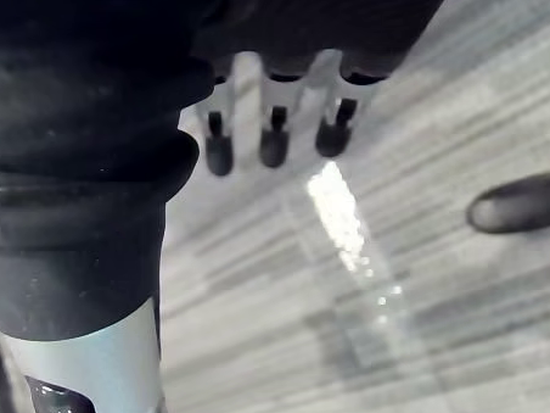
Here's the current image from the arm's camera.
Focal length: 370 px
1. Say the depth of the surface at (203, 374). Give it in centimetres.
76.9
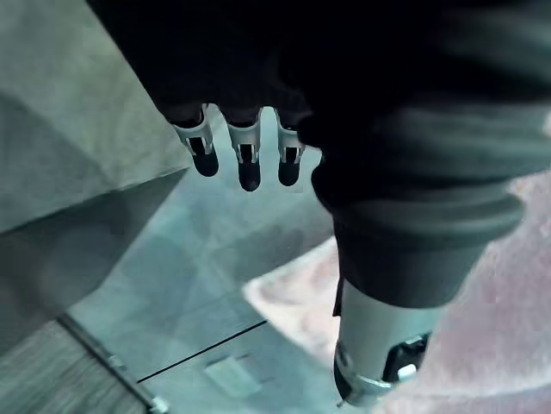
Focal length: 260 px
2. Say the depth of the surface at (484, 186). Give it in centimetres.
4.8
